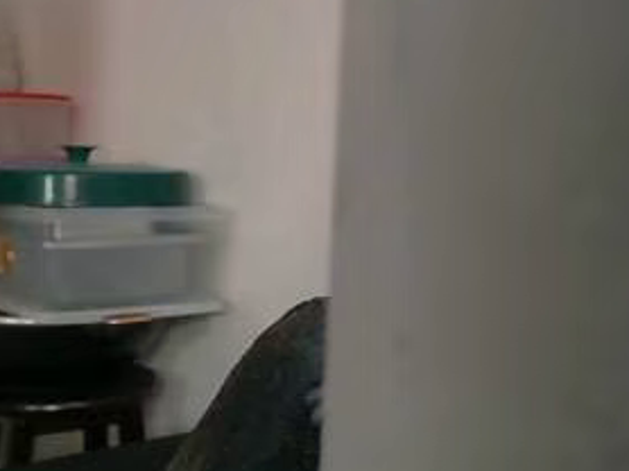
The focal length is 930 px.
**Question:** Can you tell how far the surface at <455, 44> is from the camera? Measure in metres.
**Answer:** around 0.050 metres

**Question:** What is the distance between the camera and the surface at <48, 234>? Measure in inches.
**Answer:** around 36.1 inches

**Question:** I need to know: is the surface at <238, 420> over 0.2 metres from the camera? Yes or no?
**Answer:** no

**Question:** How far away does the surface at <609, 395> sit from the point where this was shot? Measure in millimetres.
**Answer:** around 49 millimetres

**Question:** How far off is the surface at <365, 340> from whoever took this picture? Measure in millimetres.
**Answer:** around 58 millimetres

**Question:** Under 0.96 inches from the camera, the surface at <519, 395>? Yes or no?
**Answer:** no

